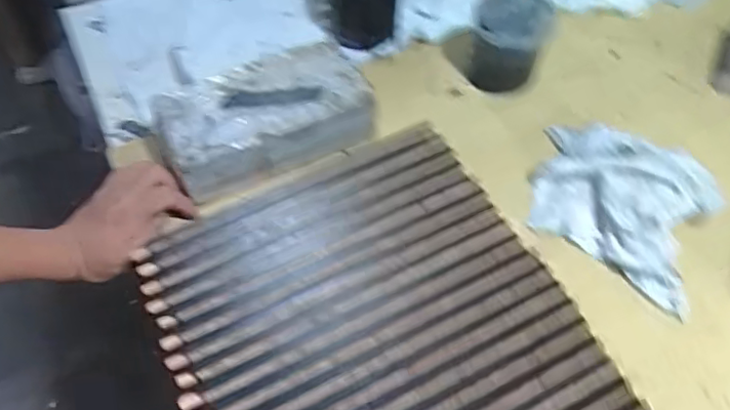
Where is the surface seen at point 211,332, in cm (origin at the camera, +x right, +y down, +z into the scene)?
(-12.1, 10.0, 47.2)

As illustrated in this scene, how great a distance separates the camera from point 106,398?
4.416ft

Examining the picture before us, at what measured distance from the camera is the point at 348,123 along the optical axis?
624 mm

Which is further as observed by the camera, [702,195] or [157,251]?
[702,195]

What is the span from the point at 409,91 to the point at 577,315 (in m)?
0.324

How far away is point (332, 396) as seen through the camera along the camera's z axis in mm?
443

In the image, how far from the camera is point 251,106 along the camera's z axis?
1.988ft

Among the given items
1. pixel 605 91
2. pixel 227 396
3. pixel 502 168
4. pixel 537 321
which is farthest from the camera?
pixel 605 91

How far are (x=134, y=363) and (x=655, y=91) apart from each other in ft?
3.818

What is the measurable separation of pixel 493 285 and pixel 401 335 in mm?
90

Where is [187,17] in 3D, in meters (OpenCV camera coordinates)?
(-0.228, -0.234, 0.805)

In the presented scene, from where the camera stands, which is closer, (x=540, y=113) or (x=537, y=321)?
(x=537, y=321)

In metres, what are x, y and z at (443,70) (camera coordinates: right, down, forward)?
(0.086, -0.149, 0.734)

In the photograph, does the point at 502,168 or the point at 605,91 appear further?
the point at 605,91

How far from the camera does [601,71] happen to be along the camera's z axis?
0.731 m

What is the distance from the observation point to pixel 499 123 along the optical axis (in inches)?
27.13

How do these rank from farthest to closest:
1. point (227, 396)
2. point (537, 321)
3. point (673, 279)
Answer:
point (673, 279) → point (537, 321) → point (227, 396)

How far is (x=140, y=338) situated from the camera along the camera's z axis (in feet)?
4.507

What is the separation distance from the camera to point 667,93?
0.736 metres

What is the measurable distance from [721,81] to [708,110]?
0.142 feet

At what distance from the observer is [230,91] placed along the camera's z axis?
0.617m

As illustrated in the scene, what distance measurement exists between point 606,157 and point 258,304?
1.182 ft

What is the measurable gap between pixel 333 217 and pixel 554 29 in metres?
0.359
